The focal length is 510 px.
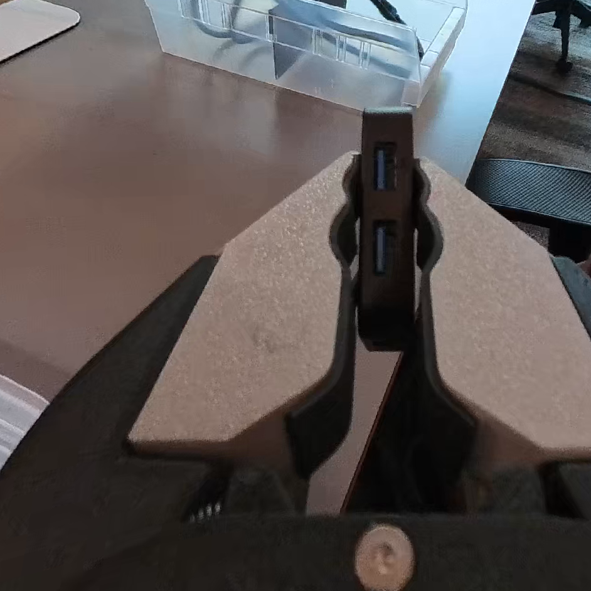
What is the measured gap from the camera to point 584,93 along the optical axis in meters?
1.839

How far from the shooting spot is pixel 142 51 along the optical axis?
0.533 meters

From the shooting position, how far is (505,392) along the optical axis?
7.0 centimetres

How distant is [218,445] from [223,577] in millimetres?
17

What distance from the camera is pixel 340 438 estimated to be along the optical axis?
84mm

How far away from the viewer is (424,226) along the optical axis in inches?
4.00

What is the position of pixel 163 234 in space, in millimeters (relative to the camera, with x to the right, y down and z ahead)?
(-91, -47, 382)

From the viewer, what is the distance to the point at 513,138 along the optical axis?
1651 millimetres

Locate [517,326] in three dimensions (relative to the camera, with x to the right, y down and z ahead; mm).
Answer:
(35, 5, 78)

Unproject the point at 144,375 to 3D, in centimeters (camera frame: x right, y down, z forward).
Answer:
(-2.1, 1.0, 8.1)

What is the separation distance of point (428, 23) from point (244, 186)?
0.342m

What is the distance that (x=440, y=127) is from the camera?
46.2 cm

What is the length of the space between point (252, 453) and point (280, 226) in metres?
0.048

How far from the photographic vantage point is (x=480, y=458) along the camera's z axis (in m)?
0.071

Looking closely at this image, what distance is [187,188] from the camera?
40.9cm
